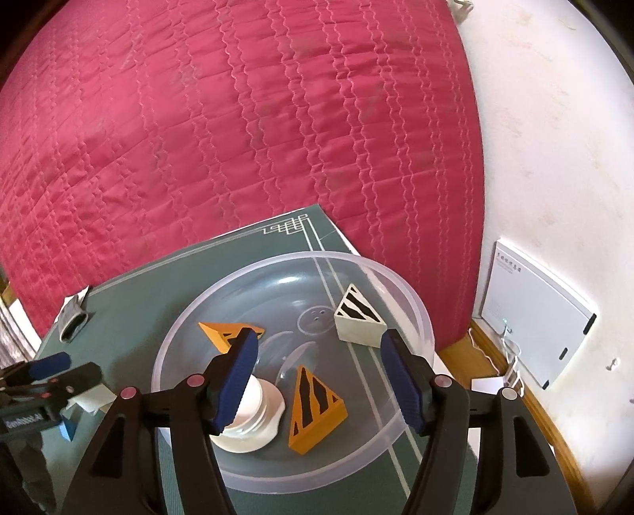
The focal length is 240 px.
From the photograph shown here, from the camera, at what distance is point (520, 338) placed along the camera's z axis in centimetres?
55.3

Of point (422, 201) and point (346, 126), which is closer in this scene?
point (346, 126)

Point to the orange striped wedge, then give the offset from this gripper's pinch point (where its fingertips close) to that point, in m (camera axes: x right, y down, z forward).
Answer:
(313,408), offset (-0.003, 0.043, -0.007)

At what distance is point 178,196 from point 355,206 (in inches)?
14.88

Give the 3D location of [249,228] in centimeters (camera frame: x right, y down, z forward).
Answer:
(-13.5, -7.9, 46.5)

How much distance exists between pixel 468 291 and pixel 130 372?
3.039 feet

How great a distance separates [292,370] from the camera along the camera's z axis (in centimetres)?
17.9

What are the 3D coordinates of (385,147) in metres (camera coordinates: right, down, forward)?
(0.146, -0.261, 0.466)

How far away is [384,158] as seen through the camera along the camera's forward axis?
18.84 inches

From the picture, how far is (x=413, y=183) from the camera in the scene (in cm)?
51.2

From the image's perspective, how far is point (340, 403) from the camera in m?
0.123

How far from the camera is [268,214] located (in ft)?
1.612

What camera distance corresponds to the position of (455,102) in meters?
0.429

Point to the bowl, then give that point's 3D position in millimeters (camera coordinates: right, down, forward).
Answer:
(416,317), at (69, 34, 159)

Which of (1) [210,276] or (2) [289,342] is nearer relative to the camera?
(2) [289,342]

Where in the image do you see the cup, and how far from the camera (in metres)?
(254, 416), 0.128 metres

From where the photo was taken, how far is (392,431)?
0.098 m

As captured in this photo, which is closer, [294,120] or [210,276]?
[210,276]

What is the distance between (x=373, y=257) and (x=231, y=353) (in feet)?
1.707

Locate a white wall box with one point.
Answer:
(539,325)

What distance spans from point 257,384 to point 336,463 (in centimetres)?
7.8
